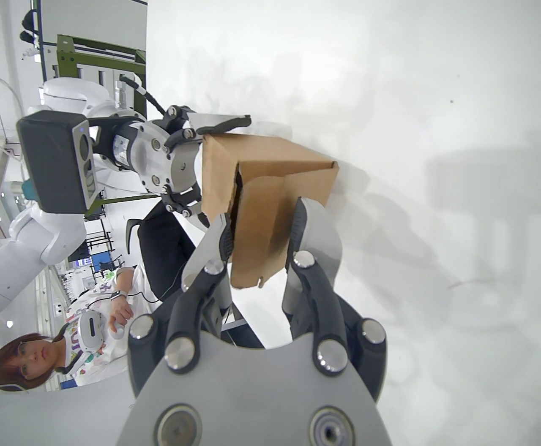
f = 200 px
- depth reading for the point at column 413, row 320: 0.15 meters
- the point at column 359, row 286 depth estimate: 0.19 meters
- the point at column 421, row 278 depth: 0.14 meters
